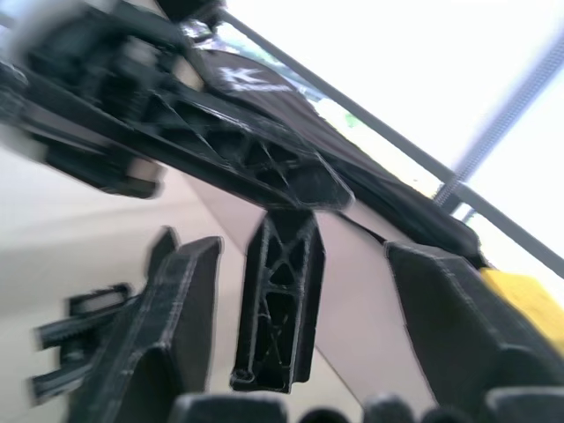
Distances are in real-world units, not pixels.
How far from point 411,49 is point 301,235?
2.690ft

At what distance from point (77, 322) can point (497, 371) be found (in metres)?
0.20

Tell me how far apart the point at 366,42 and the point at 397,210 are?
50.9 centimetres

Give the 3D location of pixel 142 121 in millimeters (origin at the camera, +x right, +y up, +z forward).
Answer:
(-45, 28, 109)

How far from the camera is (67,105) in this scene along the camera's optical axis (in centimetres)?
10.0

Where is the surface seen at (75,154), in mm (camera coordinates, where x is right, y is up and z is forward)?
(-74, 19, 120)

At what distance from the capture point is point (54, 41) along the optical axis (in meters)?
0.11

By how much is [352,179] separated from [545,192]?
405 mm

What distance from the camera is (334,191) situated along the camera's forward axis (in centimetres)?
11.0

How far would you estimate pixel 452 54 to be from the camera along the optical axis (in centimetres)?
73.1

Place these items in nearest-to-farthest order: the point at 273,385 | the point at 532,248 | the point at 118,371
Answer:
the point at 118,371 → the point at 273,385 → the point at 532,248

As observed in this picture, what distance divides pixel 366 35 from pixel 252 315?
2.910 feet

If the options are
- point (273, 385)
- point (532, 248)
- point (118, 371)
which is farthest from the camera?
point (532, 248)

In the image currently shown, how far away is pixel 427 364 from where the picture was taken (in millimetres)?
82

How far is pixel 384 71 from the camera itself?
82.0 cm

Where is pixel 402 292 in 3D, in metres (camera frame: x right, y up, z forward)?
(0.033, -0.024, 0.099)

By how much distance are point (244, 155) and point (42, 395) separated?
16.5cm

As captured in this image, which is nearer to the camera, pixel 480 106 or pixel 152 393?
pixel 152 393

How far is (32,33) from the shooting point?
4.10 inches

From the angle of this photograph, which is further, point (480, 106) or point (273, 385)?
point (480, 106)

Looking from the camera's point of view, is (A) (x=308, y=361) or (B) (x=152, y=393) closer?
(B) (x=152, y=393)

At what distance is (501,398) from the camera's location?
5.7 centimetres

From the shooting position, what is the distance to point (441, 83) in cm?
75.3
